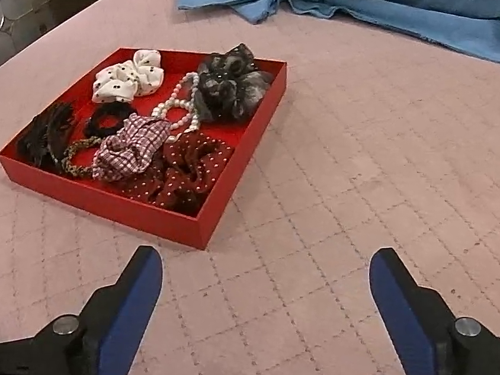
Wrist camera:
**Looking at the gripper camera image, is the grey scrunchie at <230, 89> narrower than 20 cm? Yes or no?**
Yes

**Across the image, toward the white dotted scrunchie at <128, 80>, which way does the grey scrunchie at <230, 89> need to go? Left or right?**
Left

**In the wrist camera image, does the shallow red tray at <130, 208> need to be moved right or left to be at the grey scrunchie at <230, 89>?**
Right

**Tell me: right or left, which way does the checked scrunchie at <134, 150> have to move to be centred across the width of the photo?**
Right

**Answer up or down. In the frame, which way is the dark red dotted scrunchie at <192, 171> from the white dotted scrunchie at <128, 80>?**
Down

**Should the shallow red tray at <130, 208> go down or up in the frame in order to reach the white dotted scrunchie at <128, 80>?**
Up

**Which way does the dark red dotted scrunchie at <192, 171> have to go in the picture to reach the grey scrunchie at <230, 89>? Up or down?**
Up

